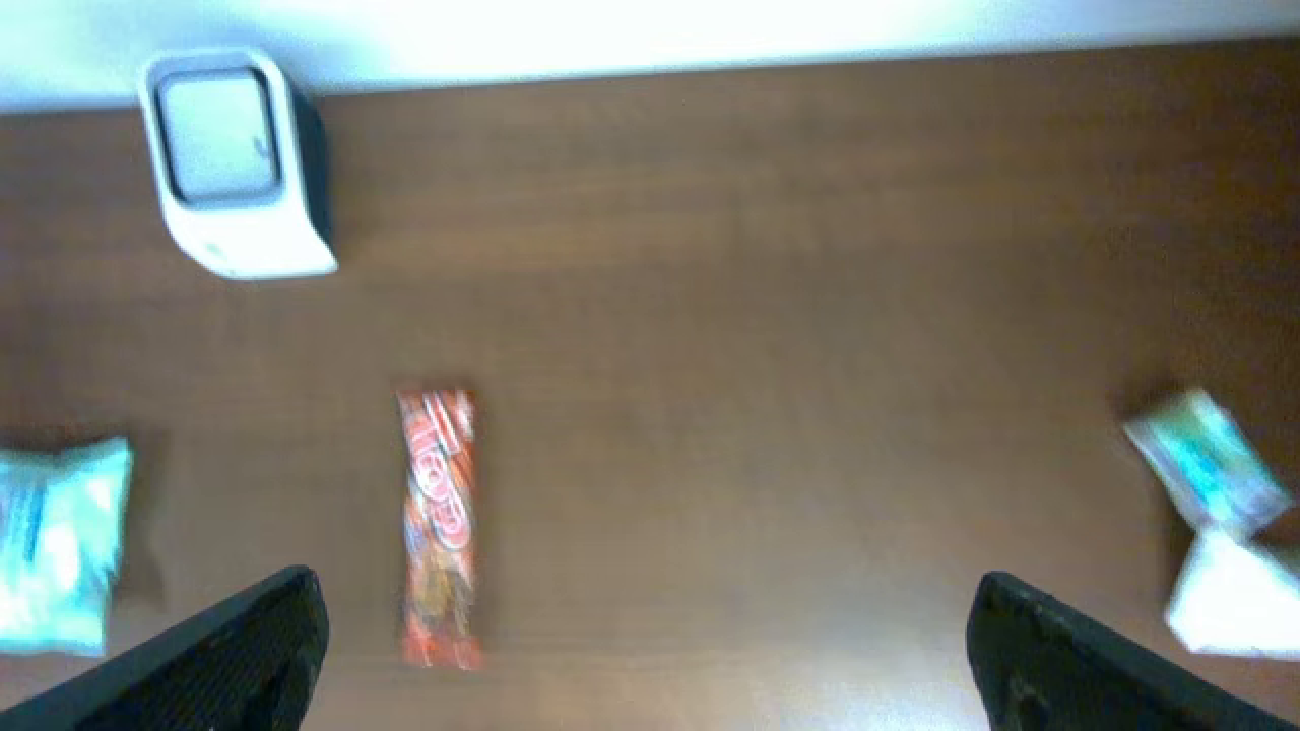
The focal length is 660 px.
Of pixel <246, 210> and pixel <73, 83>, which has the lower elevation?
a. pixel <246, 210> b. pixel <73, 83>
b. pixel <73, 83>
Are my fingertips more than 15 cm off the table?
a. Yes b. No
a. Yes
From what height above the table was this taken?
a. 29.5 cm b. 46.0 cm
b. 46.0 cm
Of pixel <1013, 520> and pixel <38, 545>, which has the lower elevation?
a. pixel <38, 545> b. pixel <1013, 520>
b. pixel <1013, 520>
